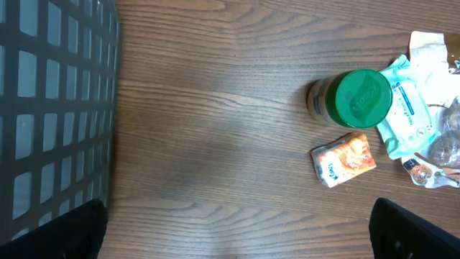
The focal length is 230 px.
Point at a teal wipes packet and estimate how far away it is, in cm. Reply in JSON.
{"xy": [410, 133], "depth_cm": 31.7}
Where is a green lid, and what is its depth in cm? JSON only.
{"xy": [360, 93], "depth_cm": 23.8}
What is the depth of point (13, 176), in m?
0.137
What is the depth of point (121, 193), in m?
0.333
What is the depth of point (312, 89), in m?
0.314
